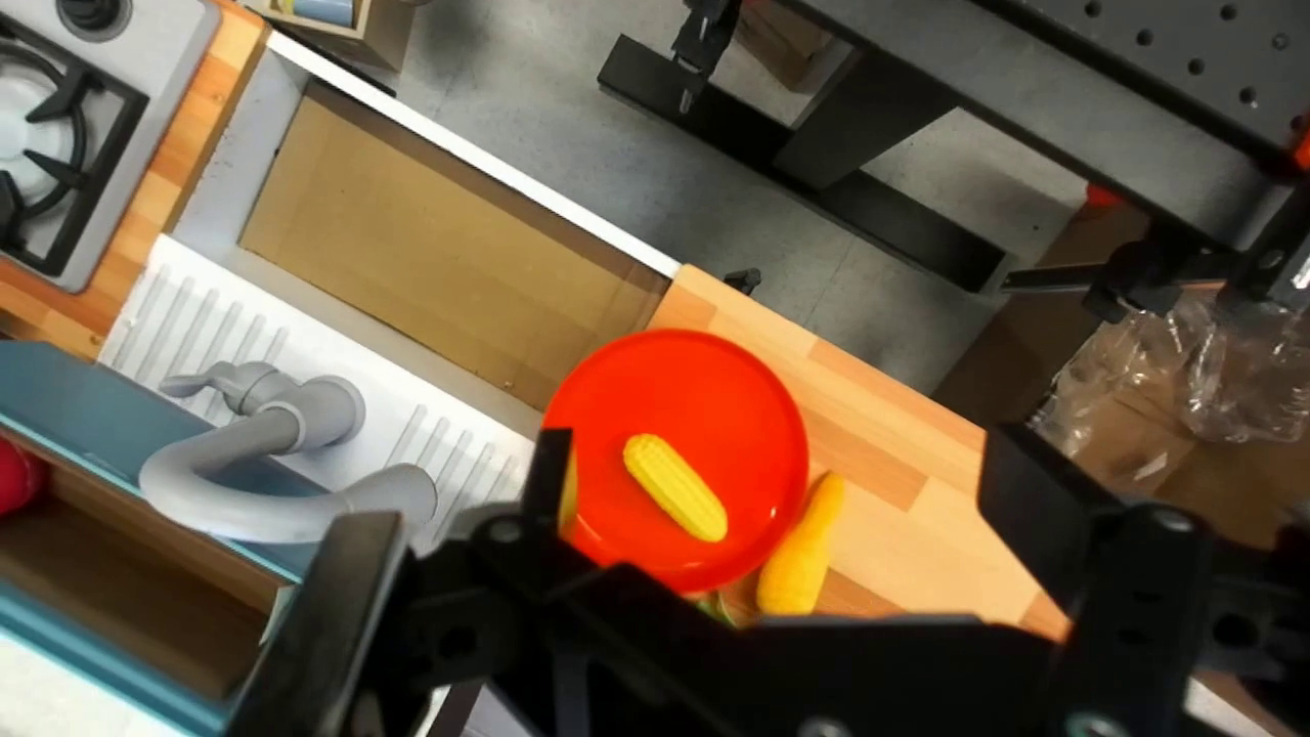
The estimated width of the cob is 3.5 centimeters.
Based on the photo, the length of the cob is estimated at 9.6 centimeters.
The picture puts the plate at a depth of 52.2 centimeters.
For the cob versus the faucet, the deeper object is the cob.
